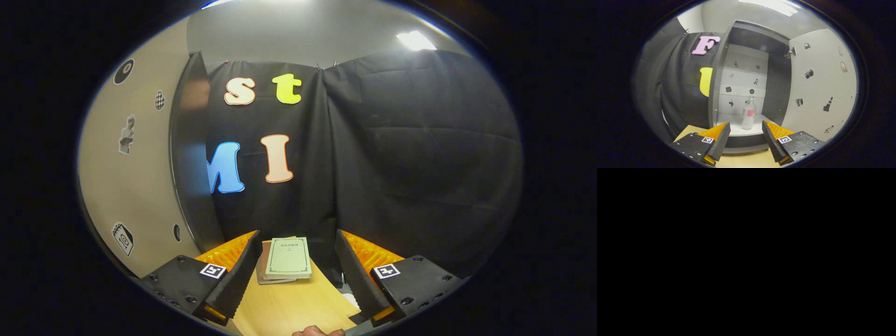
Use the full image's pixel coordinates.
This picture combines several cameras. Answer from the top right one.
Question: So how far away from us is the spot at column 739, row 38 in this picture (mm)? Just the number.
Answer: 405

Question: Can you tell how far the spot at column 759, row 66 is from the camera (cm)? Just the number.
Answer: 59

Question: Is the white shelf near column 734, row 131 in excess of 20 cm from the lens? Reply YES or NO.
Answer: YES

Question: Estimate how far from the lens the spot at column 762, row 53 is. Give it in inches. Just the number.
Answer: 24

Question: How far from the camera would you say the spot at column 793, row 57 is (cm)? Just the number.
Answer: 34

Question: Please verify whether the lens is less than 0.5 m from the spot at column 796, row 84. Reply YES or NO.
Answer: YES

